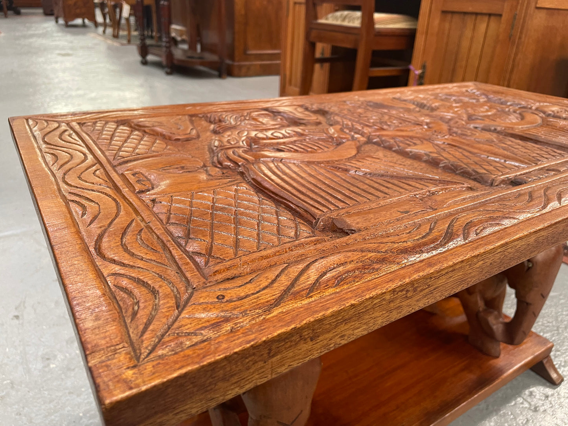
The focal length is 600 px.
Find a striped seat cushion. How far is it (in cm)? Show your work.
Position in the image: (376, 17)
Endpoints: (320, 19), (417, 21)
Apparent size = √((417 - 320)² + (21 - 19)²) = 97 px
Real size ≈ 37.0 cm
Distance from the camera = focal length × real size / apparent size = 600 × 37.0 / 97 = 228.9 cm
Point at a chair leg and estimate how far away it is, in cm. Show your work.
Position in the image: (307, 67)
Endpoints: (304, 94), (311, 41)
Apparent size = √((311 - 304)² + (94 - 41)²) = 53 px
Real size ≈ 21.0 cm
Distance from the camera = focal length × real size / apparent size = 600 × 21.0 / 53 = 237.7 cm
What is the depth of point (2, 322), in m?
1.269
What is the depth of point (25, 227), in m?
1.564
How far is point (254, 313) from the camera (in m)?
0.784
